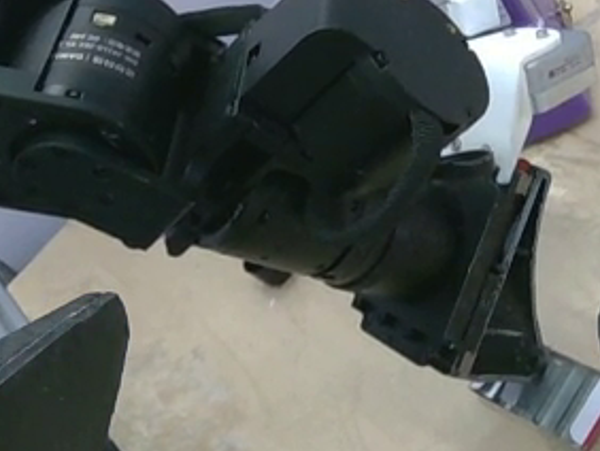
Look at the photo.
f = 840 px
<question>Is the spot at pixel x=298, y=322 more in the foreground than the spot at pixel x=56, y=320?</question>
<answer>no</answer>
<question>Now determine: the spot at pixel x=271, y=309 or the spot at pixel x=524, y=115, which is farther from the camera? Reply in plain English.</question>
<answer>The farther one is the spot at pixel x=271, y=309.</answer>
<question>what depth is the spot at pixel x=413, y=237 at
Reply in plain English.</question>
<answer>Close to 33.3 cm.</answer>
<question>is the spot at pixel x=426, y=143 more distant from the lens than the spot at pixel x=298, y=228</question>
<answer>no</answer>
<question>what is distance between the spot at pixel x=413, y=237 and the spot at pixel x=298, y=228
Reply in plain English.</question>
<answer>approx 5.3 cm</answer>
